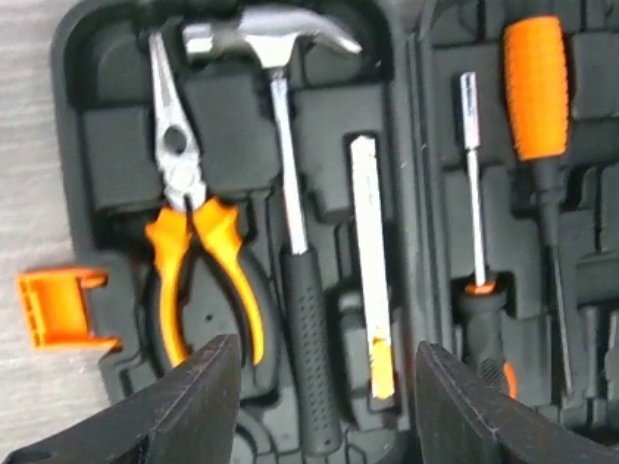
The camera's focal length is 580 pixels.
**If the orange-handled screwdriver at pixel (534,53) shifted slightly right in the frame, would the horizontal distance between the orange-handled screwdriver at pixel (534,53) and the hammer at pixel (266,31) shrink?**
no

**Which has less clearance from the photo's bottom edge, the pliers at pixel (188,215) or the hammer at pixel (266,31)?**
the pliers

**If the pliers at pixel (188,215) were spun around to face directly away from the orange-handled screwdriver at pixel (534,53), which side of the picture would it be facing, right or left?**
left

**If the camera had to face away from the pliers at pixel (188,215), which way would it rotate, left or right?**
right

